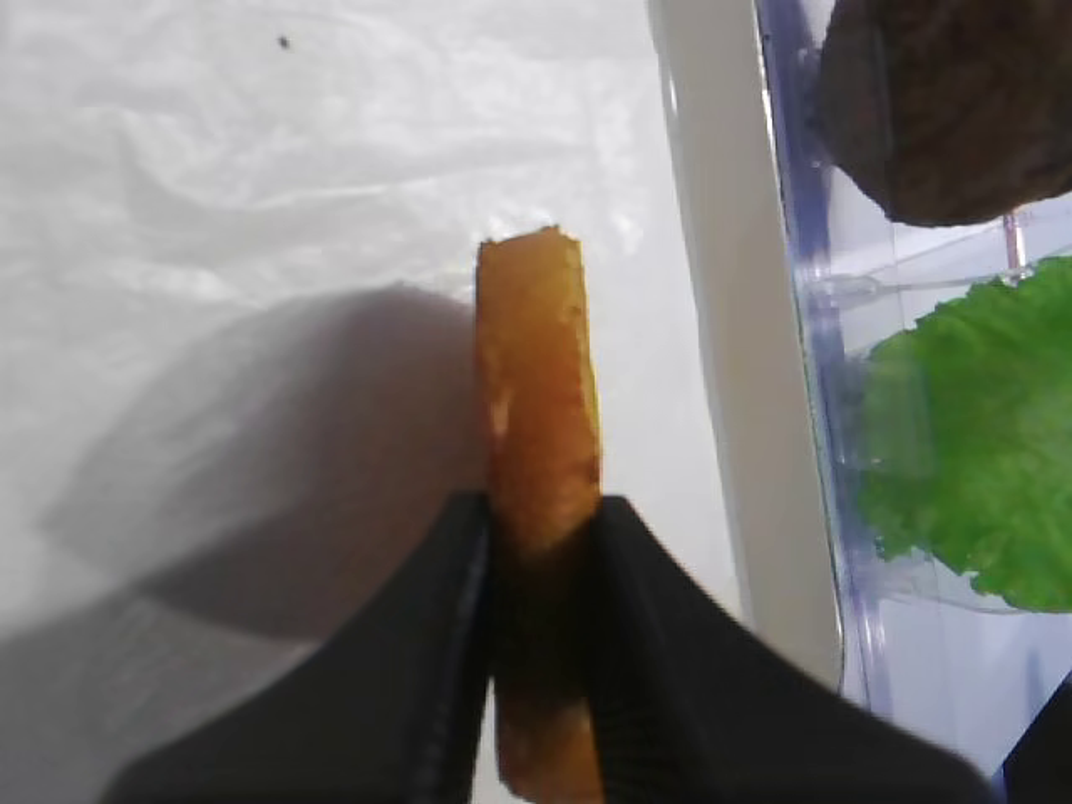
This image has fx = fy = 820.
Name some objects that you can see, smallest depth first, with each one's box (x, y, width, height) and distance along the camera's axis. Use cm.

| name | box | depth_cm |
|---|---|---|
| green lettuce leaf | [859, 258, 213, 353] | 26.9 |
| clear plastic container | [757, 0, 315, 714] | 29.1 |

